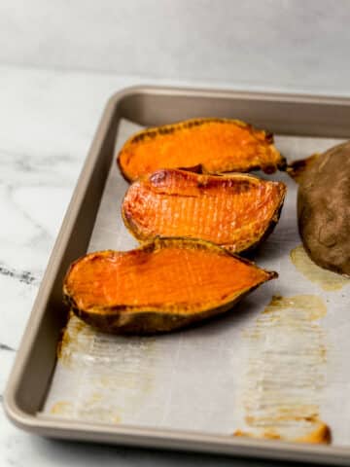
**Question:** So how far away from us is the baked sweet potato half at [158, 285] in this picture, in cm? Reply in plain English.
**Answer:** Roughly 81.9 cm from the viewpoint.

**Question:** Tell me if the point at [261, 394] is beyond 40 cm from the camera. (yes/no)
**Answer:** yes

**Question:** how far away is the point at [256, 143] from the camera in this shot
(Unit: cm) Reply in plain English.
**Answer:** It's 95.2 cm away.

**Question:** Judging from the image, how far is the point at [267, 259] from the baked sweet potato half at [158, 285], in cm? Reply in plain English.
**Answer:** 10.3 cm or so.

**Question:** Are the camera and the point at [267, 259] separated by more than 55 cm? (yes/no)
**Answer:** yes

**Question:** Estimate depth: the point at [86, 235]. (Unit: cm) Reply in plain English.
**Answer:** 90.5 cm.

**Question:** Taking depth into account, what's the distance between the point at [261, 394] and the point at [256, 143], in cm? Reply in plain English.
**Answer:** 23.5 cm or so.

